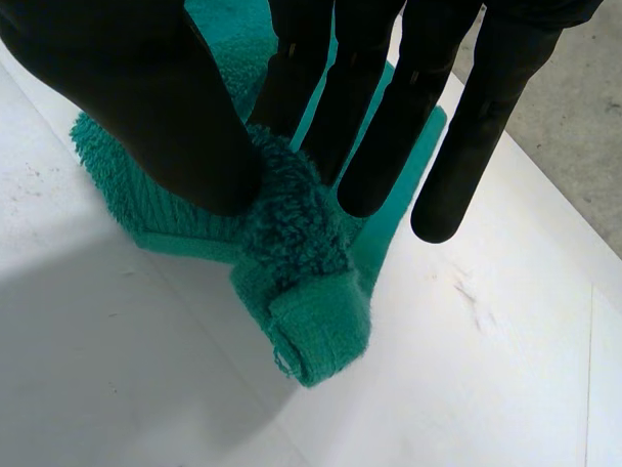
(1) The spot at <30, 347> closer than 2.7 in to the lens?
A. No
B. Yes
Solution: A
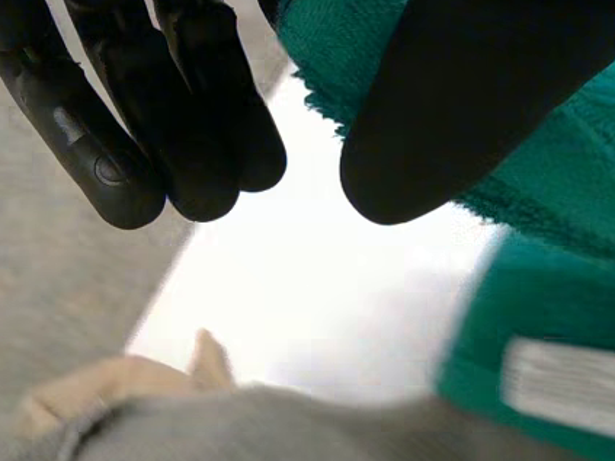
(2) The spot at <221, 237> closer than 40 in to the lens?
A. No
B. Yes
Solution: B
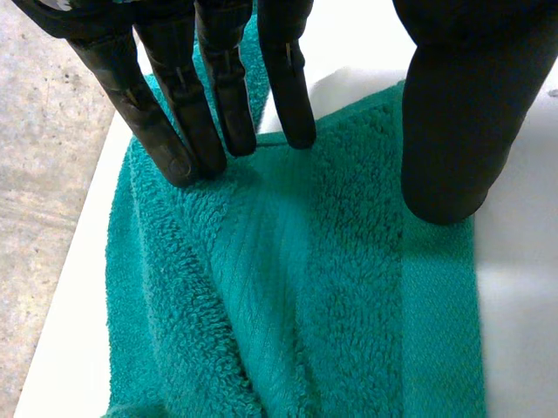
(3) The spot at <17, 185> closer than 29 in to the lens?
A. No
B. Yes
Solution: B
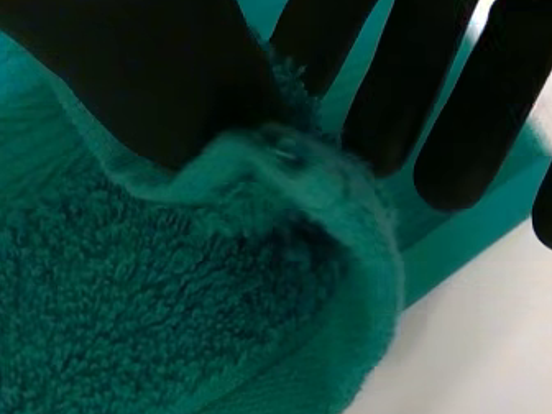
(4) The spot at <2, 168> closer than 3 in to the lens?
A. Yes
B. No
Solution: B
